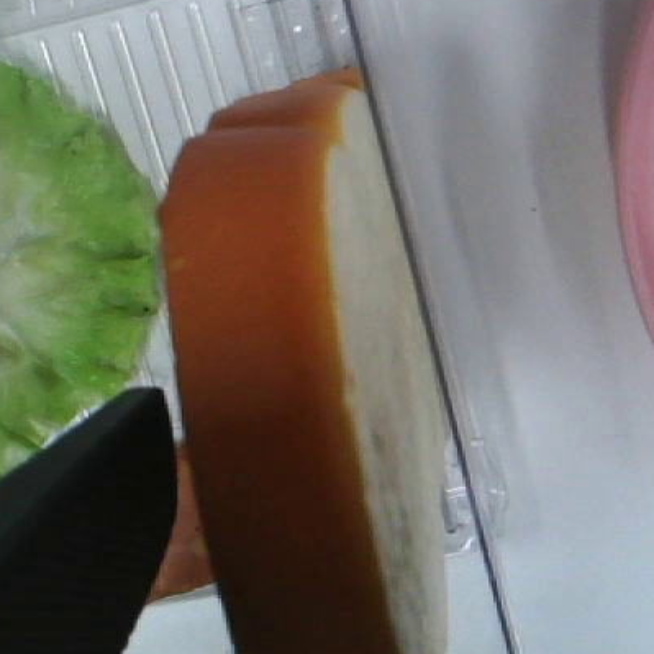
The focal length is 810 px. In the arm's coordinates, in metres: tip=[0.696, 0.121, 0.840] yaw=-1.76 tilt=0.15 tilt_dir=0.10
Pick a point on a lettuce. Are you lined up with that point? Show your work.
Lettuce: at (31, 230)
Spot straight below the gripper: (427, 440)
Gap right in the picture ≈ -0.111 m
Gap up in the picture ≈ 0.006 m
Picture right, in the arm's axes = (cos(yaw), sin(yaw)) = (cos(-1.76), sin(-1.76)) = (-0.188, -0.982)
Picture up, in the arm's axes = (-sin(yaw), cos(yaw)) = (0.982, -0.188)
Move = gap right × picture right + gap up × picture up = -0.111 × (-0.188, -0.982) + 0.006 × (0.982, -0.188) = (0.027, 0.108) m
Goal = tip + move = (0.696, 0.121) + (0.027, 0.108) = (0.723, 0.229) m
Length of the move = √(0.027² + 0.108²) = 0.111 m
Lined up (within 0.02 m)? 0.111 ≥ 0.02, so no
